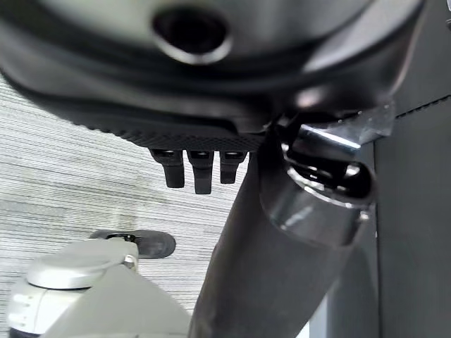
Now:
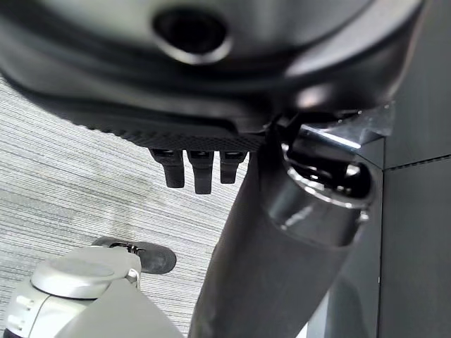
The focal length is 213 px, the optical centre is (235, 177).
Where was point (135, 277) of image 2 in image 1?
[133, 262]
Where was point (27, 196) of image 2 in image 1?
[14, 201]
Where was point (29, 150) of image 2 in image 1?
[6, 154]
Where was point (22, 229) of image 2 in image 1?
[15, 234]
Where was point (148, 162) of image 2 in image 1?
[131, 150]
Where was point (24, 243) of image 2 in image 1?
[20, 247]
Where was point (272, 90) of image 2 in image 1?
on the gripper
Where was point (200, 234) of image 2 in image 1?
[196, 215]
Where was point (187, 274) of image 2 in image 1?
[189, 255]
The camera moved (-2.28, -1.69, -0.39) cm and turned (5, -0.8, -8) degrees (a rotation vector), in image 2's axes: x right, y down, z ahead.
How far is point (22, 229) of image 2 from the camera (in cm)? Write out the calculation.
Same point in image 1: (15, 234)
Lens distortion: small
Without the rotation = (15, 234) rotated by (-5, 0.8, 8) degrees = (9, 222)
Disparity in x = 9 - 22 = -13 px
Pixels from centre = 9 - 235 = -226 px
Depth = (focal length × move right - pixels from centre × move ahead) / disparity = (213 × (-2.28) - (-226) × (-0.39)) / (-13) = (-485.64 - 88.14) / (-13) = -573.78 / (-13) = 44.1 cm
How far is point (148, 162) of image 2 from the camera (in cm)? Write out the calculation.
Same point in image 1: (131, 150)
Lens distortion: small
Without the rotation = (131, 150) rotated by (-5, 0.8, 8) degrees = (139, 155)
Disparity in x = 139 - 148 = -9 px, too small to triangulate
Estimated depth ≈ 56.9 cm
